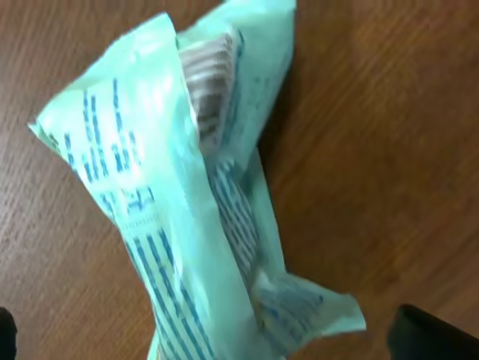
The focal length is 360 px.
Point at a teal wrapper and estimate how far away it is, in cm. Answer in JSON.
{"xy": [183, 198], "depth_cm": 8.1}
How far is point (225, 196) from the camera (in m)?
0.096
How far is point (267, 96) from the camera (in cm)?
9.9
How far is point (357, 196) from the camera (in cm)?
12.5
